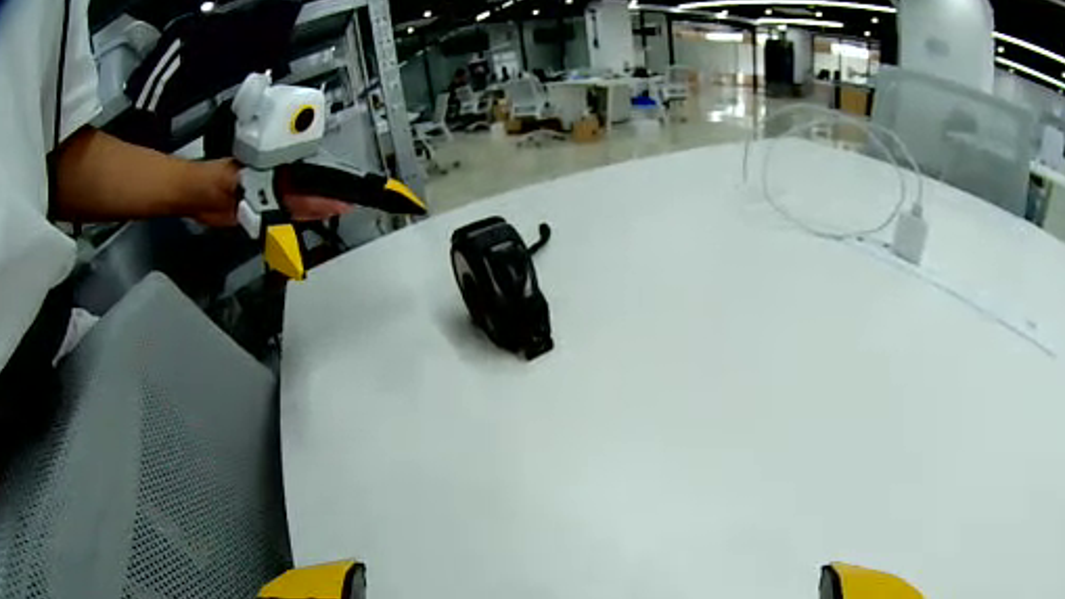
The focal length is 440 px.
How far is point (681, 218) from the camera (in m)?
0.493
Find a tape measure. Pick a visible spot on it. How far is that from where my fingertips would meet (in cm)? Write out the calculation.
Where the fingertips would meet: pixel (607, 550), depth ≈ 12.5 cm
Tape measure: pixel (501, 281), depth ≈ 29.4 cm
Ahead = object depth − fingertip depth = 29.4 − 12.5 = 16.9 cm
Right of the fingertips ≈ -6.7 cm
Down from the fingertips ≈ -10.7 cm
Distance = √(ahead² + right² + down²) = √(16.9² + (-6.7)² + (-10.7)²) = 21.1 cm
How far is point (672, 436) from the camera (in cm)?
24.3
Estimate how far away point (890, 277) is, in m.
0.365
